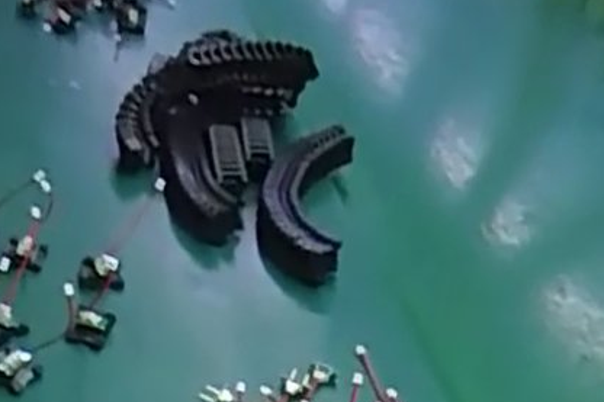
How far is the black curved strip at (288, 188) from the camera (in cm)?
65.2
